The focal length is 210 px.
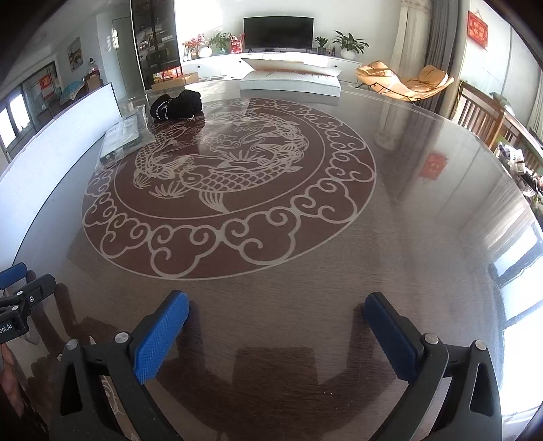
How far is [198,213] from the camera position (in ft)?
0.509

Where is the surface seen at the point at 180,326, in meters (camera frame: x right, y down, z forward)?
(-0.051, 0.050, 0.096)

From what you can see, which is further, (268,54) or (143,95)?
(268,54)

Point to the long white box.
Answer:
(50,159)

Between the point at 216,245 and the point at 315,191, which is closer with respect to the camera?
the point at 216,245

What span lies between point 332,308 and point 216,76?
10.330ft

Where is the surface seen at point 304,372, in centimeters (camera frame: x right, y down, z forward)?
(1.6, 7.3, 9.1)

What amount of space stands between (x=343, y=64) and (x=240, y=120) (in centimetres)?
265.7

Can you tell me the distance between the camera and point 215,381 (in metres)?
0.088

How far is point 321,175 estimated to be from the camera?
0.182 metres

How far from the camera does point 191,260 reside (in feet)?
0.428

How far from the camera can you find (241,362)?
0.311ft

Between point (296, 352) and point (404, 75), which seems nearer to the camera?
point (296, 352)

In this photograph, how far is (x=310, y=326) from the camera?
0.107 m

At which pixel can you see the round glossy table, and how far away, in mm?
(424, 237), 142 mm

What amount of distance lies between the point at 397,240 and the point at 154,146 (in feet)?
0.965

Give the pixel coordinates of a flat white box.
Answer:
(292, 83)

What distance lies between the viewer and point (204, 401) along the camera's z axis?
8.0 centimetres

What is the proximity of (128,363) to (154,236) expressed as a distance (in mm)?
111

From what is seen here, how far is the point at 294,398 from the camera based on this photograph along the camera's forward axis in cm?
8.3
